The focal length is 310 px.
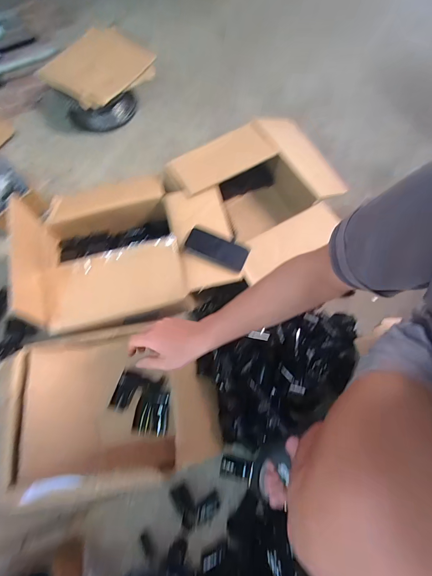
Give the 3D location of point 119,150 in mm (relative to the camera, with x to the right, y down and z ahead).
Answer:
(-312, -452, 948)

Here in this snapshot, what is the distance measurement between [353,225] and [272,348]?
14.79 inches

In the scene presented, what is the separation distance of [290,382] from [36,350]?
0.55 metres

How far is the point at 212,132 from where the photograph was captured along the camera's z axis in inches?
36.90

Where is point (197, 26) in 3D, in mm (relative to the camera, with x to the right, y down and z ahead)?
(-74, -1036, 1120)

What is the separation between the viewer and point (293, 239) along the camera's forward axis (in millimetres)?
689

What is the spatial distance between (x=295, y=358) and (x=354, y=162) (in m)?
0.70

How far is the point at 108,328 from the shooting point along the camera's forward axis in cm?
67.9

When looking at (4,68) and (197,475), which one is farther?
(4,68)

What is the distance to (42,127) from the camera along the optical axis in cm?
98.1

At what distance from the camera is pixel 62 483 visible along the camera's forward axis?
49.7 cm

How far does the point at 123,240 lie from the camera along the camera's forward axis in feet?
2.74

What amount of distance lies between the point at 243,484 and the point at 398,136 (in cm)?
104.6

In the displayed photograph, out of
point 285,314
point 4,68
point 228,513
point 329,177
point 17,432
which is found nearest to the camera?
point 285,314

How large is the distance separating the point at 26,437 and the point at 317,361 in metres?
0.60

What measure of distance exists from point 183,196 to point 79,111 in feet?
1.80

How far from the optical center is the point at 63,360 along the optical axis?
0.68 metres

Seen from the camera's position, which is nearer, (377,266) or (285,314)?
(377,266)

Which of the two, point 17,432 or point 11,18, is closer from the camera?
point 17,432

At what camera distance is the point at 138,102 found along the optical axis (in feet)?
3.24

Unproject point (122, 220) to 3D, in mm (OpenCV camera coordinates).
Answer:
(-247, -186, 793)

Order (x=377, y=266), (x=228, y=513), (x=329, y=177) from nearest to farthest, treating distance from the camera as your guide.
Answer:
(x=377, y=266) < (x=228, y=513) < (x=329, y=177)

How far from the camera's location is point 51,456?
0.58 meters
